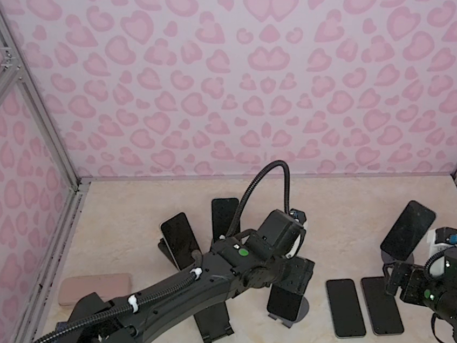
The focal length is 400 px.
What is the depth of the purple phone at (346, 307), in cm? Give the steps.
Edges: (339, 278), (352, 336)
True size ~ 14.0 cm
Size in pixels = sqrt((352 - 339)**2 + (336 - 278)**2) = 59 px
Distance = focal length * true size / size in pixels = 400 * 14.0 / 59 = 94.9 cm
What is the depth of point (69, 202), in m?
1.224
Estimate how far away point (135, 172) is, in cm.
124.0
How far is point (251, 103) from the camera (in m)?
1.074
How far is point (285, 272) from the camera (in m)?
0.724
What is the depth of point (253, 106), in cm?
107.8
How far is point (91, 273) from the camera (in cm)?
102.1
